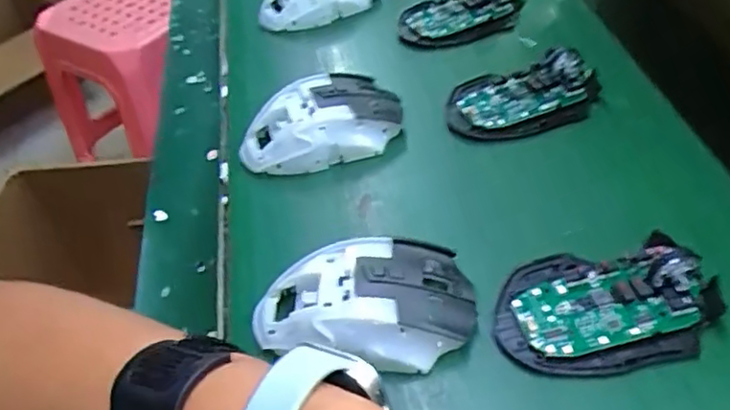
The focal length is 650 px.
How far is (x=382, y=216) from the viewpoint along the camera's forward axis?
422mm

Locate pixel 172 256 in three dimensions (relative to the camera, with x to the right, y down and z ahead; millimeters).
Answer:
(-118, 31, 396)

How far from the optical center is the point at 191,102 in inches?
19.96

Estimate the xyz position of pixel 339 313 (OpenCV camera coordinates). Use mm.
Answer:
(-13, 54, 323)

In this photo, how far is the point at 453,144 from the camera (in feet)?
1.484

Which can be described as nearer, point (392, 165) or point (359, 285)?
point (359, 285)

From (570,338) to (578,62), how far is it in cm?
23.3

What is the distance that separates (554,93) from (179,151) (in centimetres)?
27.4

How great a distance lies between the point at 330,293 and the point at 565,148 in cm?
21.6

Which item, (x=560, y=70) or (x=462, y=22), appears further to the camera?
(x=462, y=22)

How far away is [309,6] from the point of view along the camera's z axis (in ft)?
1.878

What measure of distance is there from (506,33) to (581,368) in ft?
1.069

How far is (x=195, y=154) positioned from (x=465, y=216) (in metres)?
0.194

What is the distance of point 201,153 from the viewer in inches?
17.94

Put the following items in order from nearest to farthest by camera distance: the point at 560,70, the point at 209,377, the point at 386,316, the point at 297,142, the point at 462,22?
1. the point at 209,377
2. the point at 386,316
3. the point at 297,142
4. the point at 560,70
5. the point at 462,22

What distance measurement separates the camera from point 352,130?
17.09 inches

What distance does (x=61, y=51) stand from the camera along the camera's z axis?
1234mm

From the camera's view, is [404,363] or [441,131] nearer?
[404,363]

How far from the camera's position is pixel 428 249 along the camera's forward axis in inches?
13.79

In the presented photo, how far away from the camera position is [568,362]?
0.324 metres

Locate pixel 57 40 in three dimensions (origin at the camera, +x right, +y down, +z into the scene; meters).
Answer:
(-0.592, -0.317, 1.247)

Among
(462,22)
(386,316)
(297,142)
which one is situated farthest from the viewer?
(462,22)

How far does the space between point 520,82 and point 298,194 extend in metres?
0.185
